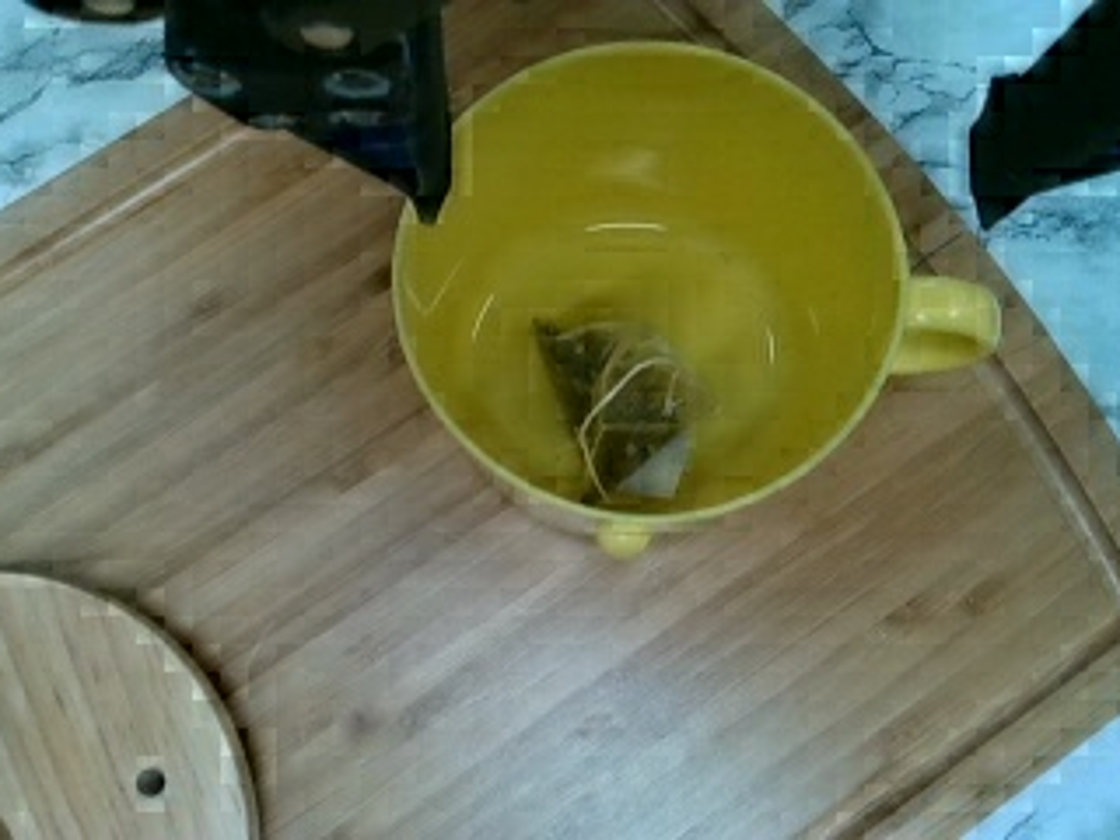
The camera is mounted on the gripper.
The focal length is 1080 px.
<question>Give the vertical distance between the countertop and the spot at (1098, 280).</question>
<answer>It's 0.000 meters up.</answer>
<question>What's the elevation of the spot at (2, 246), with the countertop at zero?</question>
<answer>Its height is 0.021 meters.</answer>
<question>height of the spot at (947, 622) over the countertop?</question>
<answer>Its height is 0.017 meters.</answer>
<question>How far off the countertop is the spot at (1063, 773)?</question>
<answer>Its height is 0.000 meters.</answer>
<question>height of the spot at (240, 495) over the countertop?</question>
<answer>Its height is 0.020 meters.</answer>
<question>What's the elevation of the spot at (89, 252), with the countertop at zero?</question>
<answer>It's 0.020 meters up.</answer>
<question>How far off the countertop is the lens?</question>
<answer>It's 0.316 meters up.</answer>
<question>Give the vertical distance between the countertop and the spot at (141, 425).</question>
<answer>Its height is 0.020 meters.</answer>
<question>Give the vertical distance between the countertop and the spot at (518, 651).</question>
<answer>Its height is 0.019 meters.</answer>
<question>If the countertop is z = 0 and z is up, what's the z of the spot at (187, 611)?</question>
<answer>Its height is 0.020 meters.</answer>
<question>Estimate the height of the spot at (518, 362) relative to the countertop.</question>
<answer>Its height is 0.026 meters.</answer>
